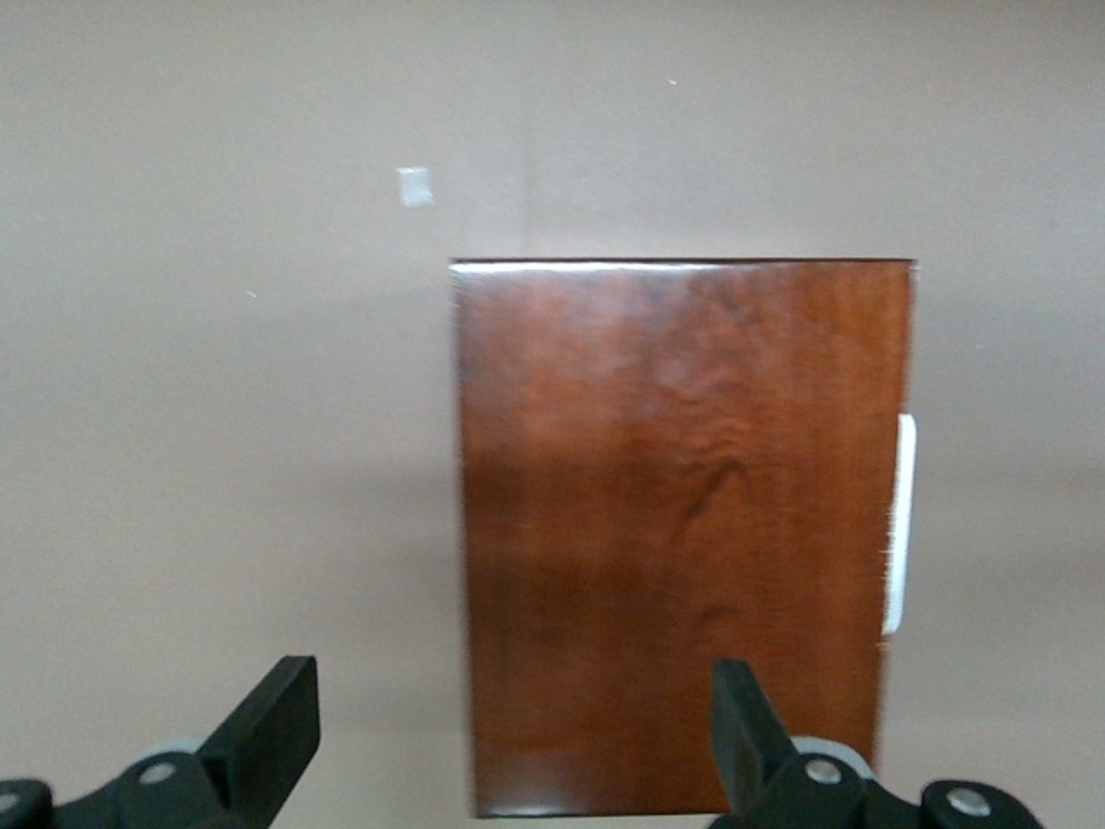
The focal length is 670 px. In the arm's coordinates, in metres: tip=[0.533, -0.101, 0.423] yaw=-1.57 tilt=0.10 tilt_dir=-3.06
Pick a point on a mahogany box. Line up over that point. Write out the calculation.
Mahogany box: pixel (684, 537)
Going straight down, the gripper lands at: (536, 461)
Offset right in the picture ≈ 0.085 m
Offset up in the picture ≈ -0.048 m
Picture right, in the arm's axes = (cos(yaw), sin(yaw)) = (cos(-1.57), sin(-1.57)) = (0.001, -1.000)
Picture up, in the arm's axes = (-sin(yaw), cos(yaw)) = (1.000, 0.001)
Move = offset right · picture right + offset up · picture up = 0.085 · (0.001, -1.000) + (-0.048) · (1.000, 0.001) = (-0.048, -0.085) m
Goal = tip + move = (0.533, -0.101) + (-0.048, -0.085) = (0.485, -0.186) m
Length of the move = √((-0.048)² + (-0.085)²) = 0.098 m
Lined up to begin with (within 0.02 m)? 0.098 ≥ 0.02, so no
